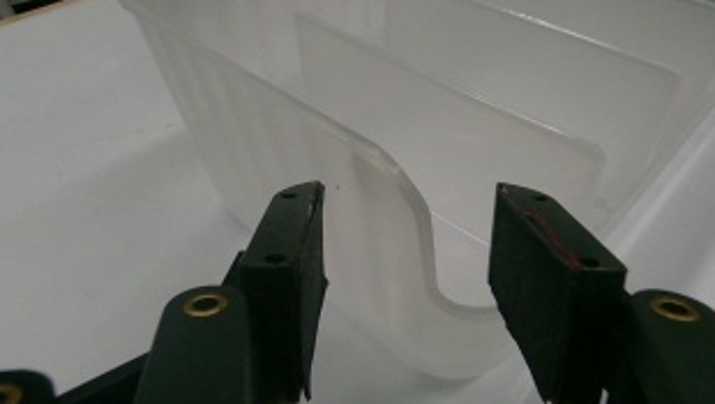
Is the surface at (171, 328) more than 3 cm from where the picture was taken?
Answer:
yes
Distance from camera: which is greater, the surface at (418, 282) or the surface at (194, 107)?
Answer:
Of the surface at (418, 282) and the surface at (194, 107), the one farther from the camera is the surface at (194, 107).
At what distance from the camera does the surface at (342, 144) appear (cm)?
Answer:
The distance between the lens and the surface at (342, 144) is 9.8 cm.
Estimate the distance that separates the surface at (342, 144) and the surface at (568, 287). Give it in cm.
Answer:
The surface at (342, 144) and the surface at (568, 287) are 4.9 cm apart.
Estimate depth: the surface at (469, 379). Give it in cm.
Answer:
Measured from the camera, the surface at (469, 379) is 15.6 cm away.
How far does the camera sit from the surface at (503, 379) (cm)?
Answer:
The surface at (503, 379) is at a depth of 15.6 cm.
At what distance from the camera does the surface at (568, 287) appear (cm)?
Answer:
The z-distance from the camera to the surface at (568, 287) is 7.1 cm.
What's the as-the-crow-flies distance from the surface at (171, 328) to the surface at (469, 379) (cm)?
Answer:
The direct distance between the surface at (171, 328) and the surface at (469, 379) works out to 11.6 cm.
